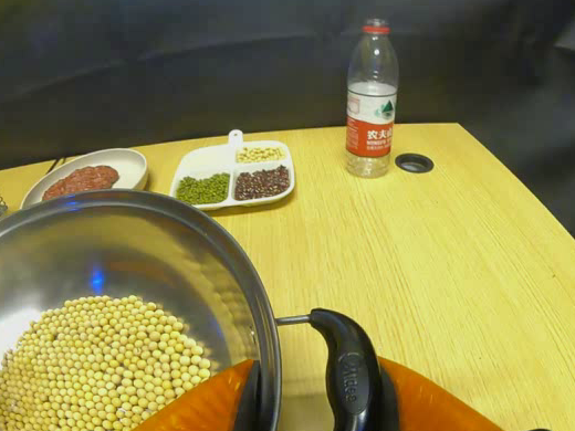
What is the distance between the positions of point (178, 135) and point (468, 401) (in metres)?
0.586

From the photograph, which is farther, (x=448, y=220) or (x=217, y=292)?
(x=448, y=220)

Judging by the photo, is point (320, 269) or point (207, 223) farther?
point (320, 269)

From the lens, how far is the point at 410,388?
0.103m

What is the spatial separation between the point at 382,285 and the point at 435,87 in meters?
0.425

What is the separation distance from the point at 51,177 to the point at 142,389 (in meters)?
0.452

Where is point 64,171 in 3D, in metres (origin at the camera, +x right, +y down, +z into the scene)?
(-0.356, -0.079, 0.482)

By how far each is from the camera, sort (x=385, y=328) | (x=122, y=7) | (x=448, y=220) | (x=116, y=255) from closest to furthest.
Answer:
(x=116, y=255), (x=385, y=328), (x=448, y=220), (x=122, y=7)

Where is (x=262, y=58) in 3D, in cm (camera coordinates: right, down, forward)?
(-4.2, -27.9, 50.6)

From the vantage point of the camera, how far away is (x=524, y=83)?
0.495 m

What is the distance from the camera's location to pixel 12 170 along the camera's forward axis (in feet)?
1.868

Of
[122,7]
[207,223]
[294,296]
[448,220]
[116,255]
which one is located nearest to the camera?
[207,223]

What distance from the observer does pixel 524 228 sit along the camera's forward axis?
0.334 meters

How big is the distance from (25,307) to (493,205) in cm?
48.6

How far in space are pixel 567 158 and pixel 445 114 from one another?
0.940ft

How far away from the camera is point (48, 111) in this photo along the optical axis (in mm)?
518

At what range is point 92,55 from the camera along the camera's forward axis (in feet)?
1.548

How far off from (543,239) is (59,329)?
0.460 m

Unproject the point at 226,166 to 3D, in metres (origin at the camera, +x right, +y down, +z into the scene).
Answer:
(-0.083, -0.075, 0.472)

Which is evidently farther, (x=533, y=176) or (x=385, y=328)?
(x=533, y=176)

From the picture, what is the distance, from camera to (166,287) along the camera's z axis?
0.216 m

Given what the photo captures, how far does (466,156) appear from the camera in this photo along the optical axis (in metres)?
0.475

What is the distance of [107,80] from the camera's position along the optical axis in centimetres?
50.5
